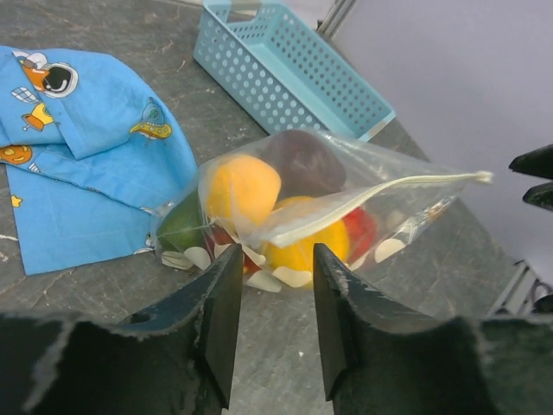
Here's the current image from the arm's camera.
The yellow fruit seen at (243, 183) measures 5.4cm across.
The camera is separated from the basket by 63.4cm.
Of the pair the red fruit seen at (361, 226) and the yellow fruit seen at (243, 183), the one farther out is the red fruit.
